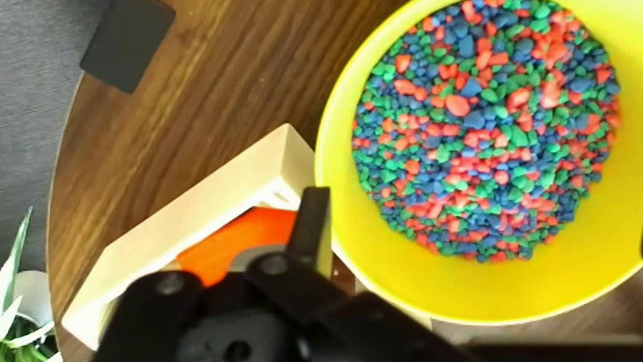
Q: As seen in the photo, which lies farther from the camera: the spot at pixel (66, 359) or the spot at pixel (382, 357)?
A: spot at pixel (66, 359)
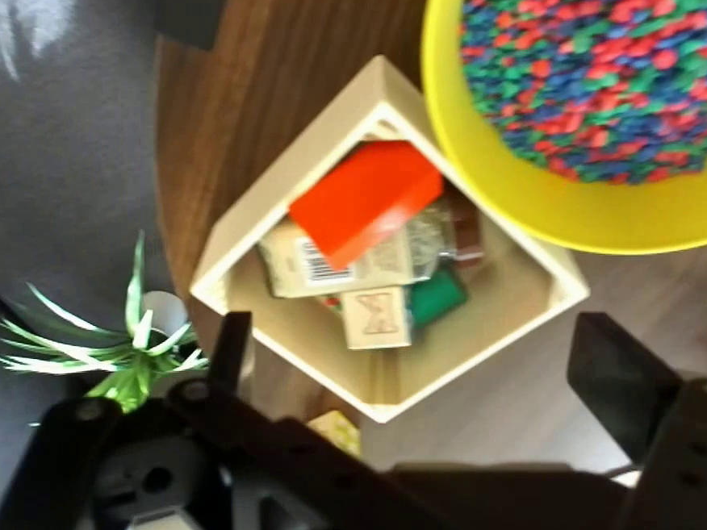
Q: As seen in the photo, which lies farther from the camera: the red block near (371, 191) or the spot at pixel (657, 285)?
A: spot at pixel (657, 285)
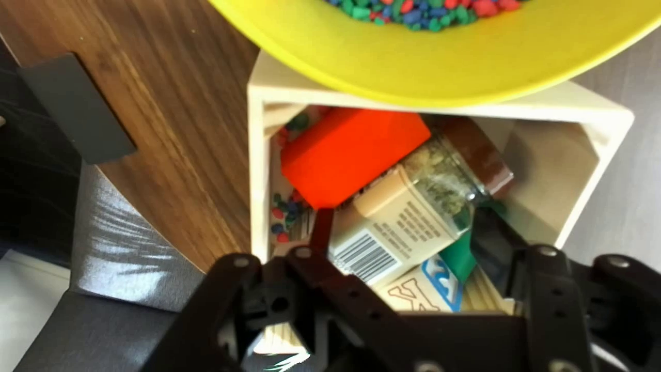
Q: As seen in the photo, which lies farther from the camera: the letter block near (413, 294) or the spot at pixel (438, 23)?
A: letter block near (413, 294)
